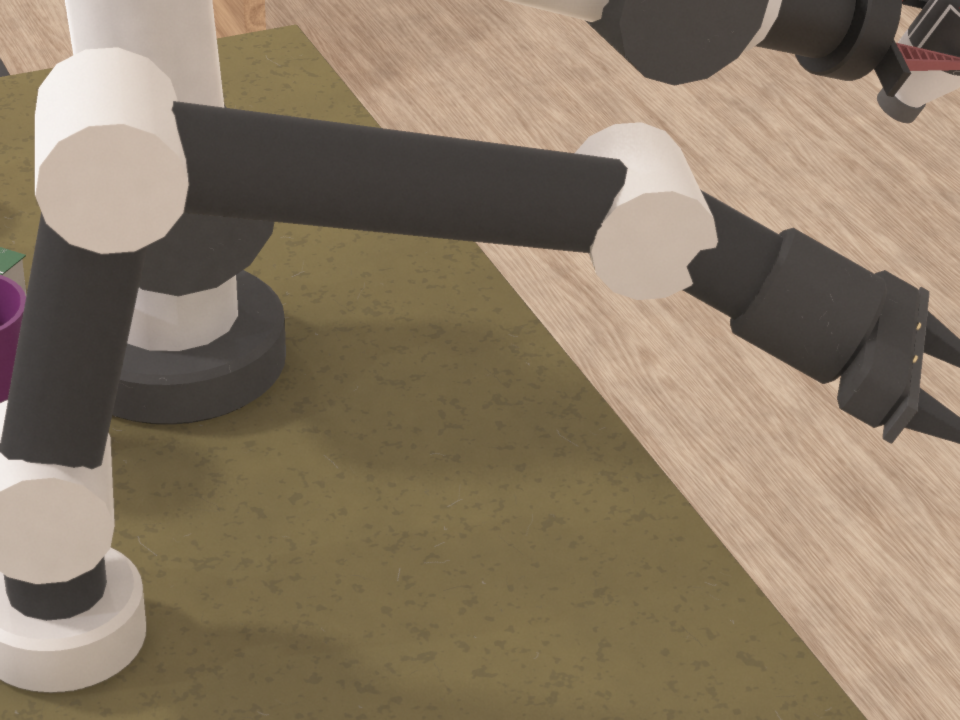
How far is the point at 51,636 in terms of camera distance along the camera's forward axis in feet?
3.547

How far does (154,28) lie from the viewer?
3.809 feet

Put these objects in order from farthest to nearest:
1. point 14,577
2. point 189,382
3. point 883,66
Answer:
point 883,66 → point 189,382 → point 14,577

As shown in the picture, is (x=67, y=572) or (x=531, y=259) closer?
(x=67, y=572)

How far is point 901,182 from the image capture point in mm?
3385

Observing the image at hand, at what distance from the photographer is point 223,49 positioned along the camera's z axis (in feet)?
5.448

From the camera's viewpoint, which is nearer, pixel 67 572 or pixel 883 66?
pixel 67 572

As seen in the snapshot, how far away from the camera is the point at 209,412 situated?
1277mm

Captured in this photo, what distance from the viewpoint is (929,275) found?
10.410 feet

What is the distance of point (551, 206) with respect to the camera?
3.538 ft

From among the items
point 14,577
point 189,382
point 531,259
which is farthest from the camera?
point 531,259

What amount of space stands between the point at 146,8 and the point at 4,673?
346mm

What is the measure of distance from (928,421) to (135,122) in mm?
426

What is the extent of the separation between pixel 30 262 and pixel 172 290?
21.7 centimetres

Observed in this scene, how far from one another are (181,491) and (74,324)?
252 millimetres

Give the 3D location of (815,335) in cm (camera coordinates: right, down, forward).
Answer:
(16.8, -1.2, 111.7)

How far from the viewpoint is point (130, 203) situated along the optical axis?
0.952 meters

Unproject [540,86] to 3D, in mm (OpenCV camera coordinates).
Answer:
(98, -443, 3612)

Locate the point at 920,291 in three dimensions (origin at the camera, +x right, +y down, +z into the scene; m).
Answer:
(0.235, -0.036, 1.189)

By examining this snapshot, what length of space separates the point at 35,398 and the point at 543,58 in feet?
8.987

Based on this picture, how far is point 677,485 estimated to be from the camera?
276.8cm

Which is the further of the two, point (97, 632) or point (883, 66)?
point (883, 66)

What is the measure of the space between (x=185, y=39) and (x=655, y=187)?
0.877 feet
